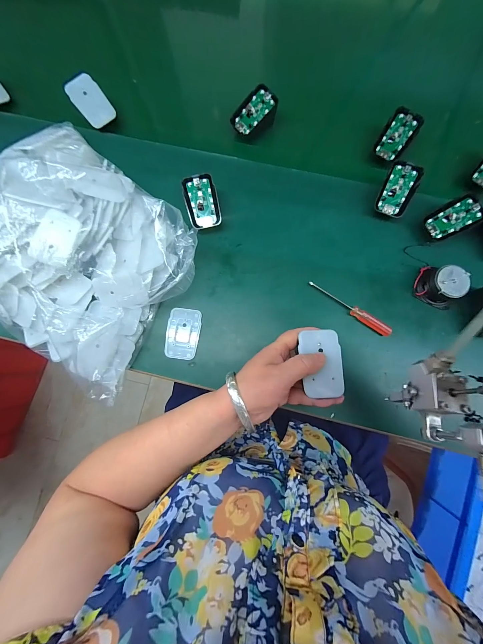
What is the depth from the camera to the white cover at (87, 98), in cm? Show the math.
Edge pixels: (73, 78), (107, 125)
Real size across the view ≈ 8.8 cm
Size in pixels = √((107 - 73)² + (125 - 78)²) = 58 px
Focal length ≈ 260 px
Depth = focal length · real size / size in pixels = 260 · 8.8 / 58 = 39.4 cm
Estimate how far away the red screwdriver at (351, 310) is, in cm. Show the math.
Edge pixels: (308, 281), (390, 335)
Real size across the view ≈ 13.6 cm
Size in pixels = √((390 - 308)² + (335 - 281)²) = 98 px
Depth = focal length · real size / size in pixels = 260 · 13.6 / 98 = 36.1 cm
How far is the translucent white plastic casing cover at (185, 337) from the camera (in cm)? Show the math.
Edge pixels: (187, 308), (180, 359)
Real size across the view ≈ 7.2 cm
Size in pixels = √((187 - 180)² + (359 - 308)²) = 51 px
Depth = focal length · real size / size in pixels = 260 · 7.2 / 51 = 36.7 cm
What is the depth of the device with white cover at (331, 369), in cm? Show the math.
Edge pixels: (316, 329), (324, 399)
Real size across the view ≈ 7.3 cm
Size in pixels = √((324 - 316)² + (399 - 329)²) = 70 px
Depth = focal length · real size / size in pixels = 260 · 7.3 / 70 = 27.1 cm
